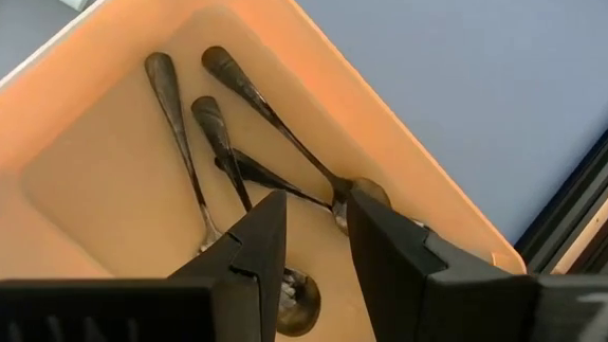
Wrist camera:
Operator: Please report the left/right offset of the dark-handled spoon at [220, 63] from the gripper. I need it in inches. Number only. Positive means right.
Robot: -2.2
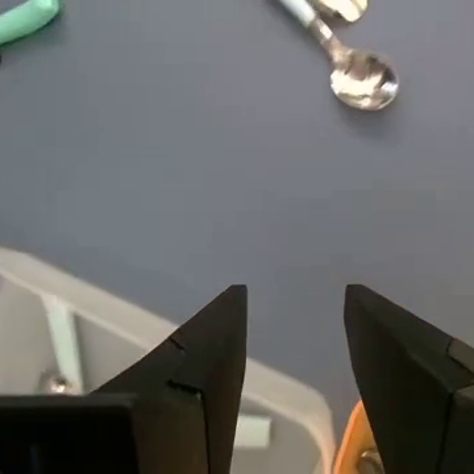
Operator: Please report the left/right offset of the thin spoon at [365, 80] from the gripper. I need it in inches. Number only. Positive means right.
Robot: +1.6
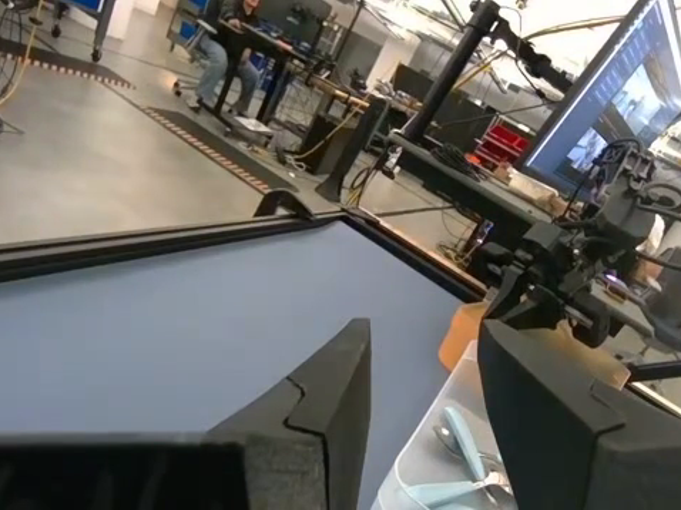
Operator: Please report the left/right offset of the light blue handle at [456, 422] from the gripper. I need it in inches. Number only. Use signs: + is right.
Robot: +2.1
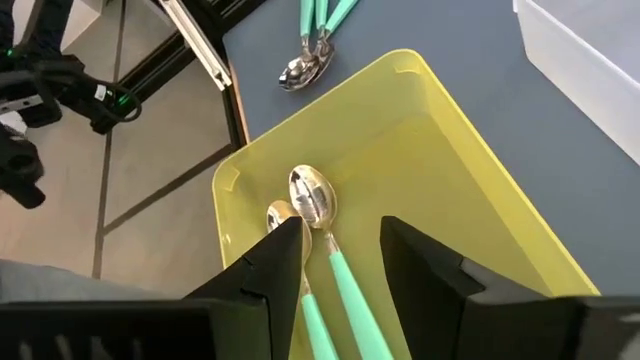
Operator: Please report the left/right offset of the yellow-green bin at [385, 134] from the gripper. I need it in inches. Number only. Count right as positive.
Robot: +1.8
